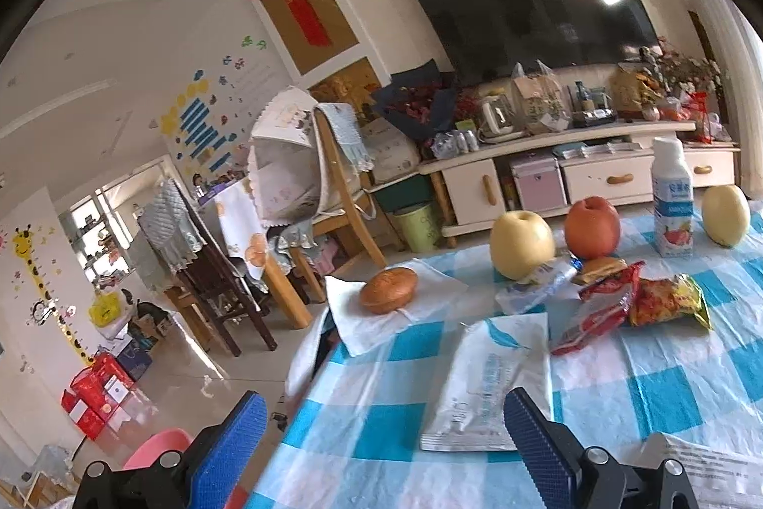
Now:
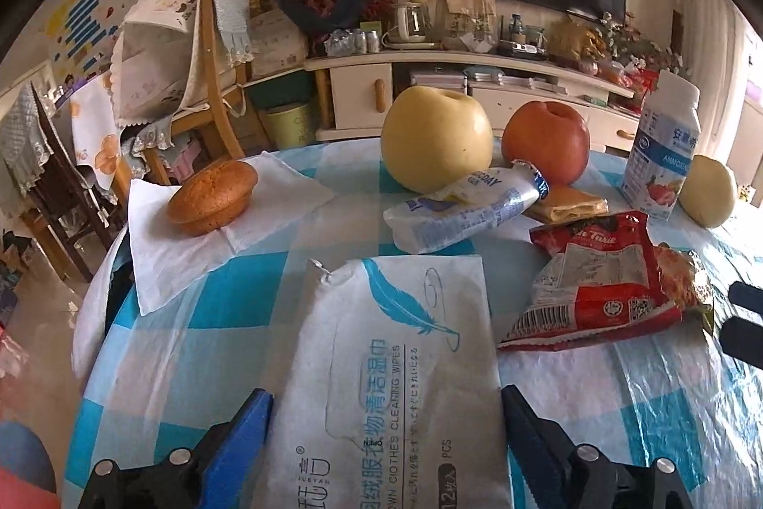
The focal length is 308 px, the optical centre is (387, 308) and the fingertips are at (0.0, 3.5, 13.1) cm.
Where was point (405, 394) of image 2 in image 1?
[504, 374]
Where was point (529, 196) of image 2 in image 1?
[570, 273]
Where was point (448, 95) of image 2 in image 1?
[520, 218]
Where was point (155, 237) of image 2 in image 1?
[350, 314]
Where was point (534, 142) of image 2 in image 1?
[579, 232]
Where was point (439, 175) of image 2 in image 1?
[523, 267]
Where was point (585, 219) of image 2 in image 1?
[607, 276]
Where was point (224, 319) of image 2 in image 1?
[410, 355]
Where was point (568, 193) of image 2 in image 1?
[600, 261]
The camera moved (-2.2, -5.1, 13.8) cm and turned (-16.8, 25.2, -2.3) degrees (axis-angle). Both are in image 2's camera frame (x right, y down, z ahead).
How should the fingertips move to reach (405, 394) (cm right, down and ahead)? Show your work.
Match in image 1: (504, 374)
Lens distortion: small
With the camera's turn undone = (504, 374) rotated by (16.8, -25.2, 2.3) degrees = (361, 282)
Shift in y = 282 - 394 = -112 px
Pixels from centre = 282 - 308 = -26 px
Depth = (focal length * move down - pixels from centre * move ahead) / shift = (308 * (-5.1) - (-26) * 13.8) / (-112) = (-1570.8 - (-358.8)) / (-112) = -1212 / (-112) = 10.8 cm
Right of the camera = (x - centre x) * depth / focal length = (405 - 387) * 10.8 / 308 = 0.6 cm
Down from the camera = (y - centre y) * depth / focal length = (394 - 308) * 10.8 / 308 = 3.0 cm
Offset = (right, down, depth) - fingertips = (0.6, 3.0, 10.8) - (0.0, 3.5, 13.1) = (0.6, -0.5, -2.3) cm
If I closed now, would that point be between the fingertips? yes
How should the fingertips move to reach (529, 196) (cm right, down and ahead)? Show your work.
Match in image 1: (570, 273)
Lens distortion: too large to triangulate
Depth: about 14.8 cm
Right of the camera: about 7.8 cm
Down from the camera: about -6.2 cm
Offset = (right, down, depth) - fingertips = (7.8, -6.2, 14.8) - (0.0, 3.5, 13.1) = (7.8, -9.7, 1.7) cm
If I closed now, would that point be between the fingertips? no
